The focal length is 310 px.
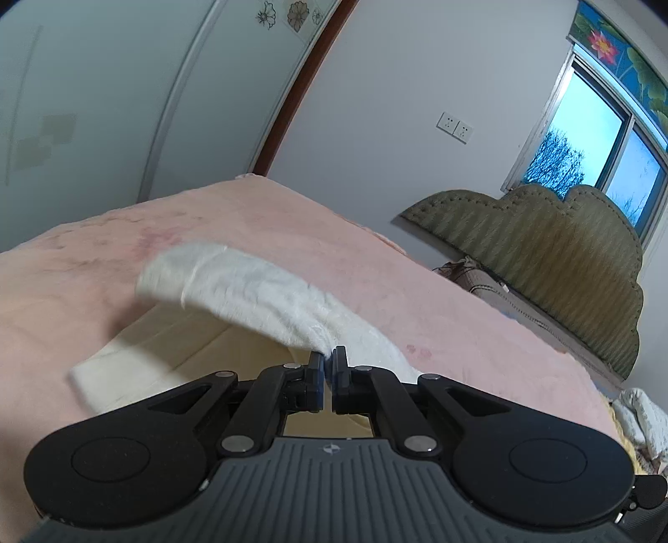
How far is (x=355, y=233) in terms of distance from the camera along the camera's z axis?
0.719 metres

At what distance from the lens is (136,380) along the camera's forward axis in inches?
7.22

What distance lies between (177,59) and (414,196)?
1.229m

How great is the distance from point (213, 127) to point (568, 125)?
1.799 meters

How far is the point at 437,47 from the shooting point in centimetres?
119.4

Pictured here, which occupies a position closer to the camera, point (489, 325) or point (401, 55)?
point (489, 325)

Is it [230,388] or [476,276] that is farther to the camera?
[476,276]

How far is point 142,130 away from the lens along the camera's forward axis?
26.47 inches

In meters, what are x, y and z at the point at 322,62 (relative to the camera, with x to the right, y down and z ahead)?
(-0.053, -1.161, 1.345)

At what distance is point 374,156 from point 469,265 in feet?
2.360

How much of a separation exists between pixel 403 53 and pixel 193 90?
1094 mm

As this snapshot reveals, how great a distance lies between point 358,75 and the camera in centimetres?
134.1

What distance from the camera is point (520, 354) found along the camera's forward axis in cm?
63.4

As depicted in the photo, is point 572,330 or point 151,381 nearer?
point 151,381

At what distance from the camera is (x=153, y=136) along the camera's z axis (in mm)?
731

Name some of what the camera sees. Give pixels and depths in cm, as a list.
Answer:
- pink bed (272, 217): 56.1 cm

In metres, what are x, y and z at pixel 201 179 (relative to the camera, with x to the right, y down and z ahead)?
(-0.540, -0.426, 1.156)

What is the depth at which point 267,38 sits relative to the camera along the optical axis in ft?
3.003
